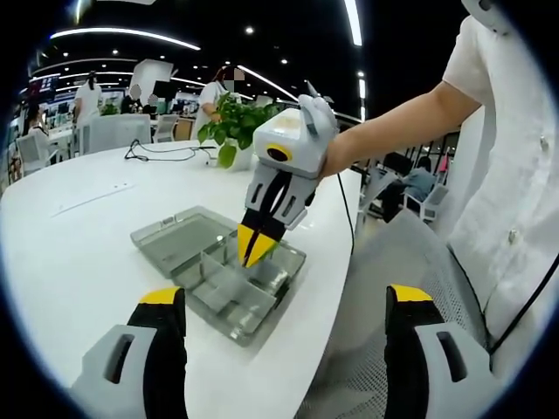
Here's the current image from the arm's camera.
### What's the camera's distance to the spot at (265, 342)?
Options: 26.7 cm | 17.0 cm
17.0 cm

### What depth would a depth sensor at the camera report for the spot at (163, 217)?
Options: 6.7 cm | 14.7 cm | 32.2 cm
32.2 cm

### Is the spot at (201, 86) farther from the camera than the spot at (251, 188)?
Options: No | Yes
Yes

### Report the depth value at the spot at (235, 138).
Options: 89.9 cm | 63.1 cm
63.1 cm

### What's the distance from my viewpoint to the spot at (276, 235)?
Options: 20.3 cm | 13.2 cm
20.3 cm

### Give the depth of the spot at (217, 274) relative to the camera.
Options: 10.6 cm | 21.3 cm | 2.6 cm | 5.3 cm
21.3 cm

